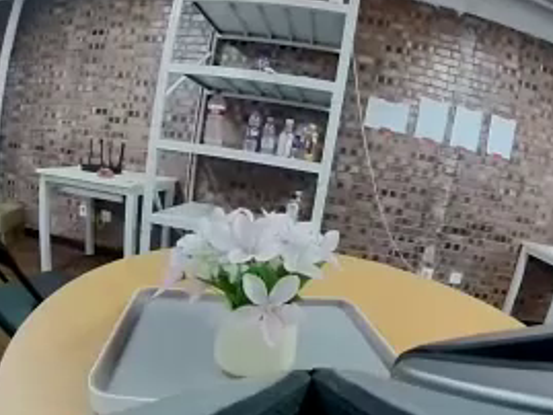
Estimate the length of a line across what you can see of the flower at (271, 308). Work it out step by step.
Actual size ≈ 5.9 cm
Opposite edges: (271, 288), (271, 346)
Apparent size = 346 − 288 = 58 px
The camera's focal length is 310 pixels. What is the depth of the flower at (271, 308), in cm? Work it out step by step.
Depth = focal length × actual size / apparent size = 310 × 5.9 / 58 = 31.5 cm
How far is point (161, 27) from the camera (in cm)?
206.7
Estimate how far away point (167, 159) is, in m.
2.26
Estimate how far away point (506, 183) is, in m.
2.22
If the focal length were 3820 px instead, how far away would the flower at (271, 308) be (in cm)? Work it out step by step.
Depth = focal length × actual size / apparent size = 3820 × 5.9 / 58 = 388.6 cm
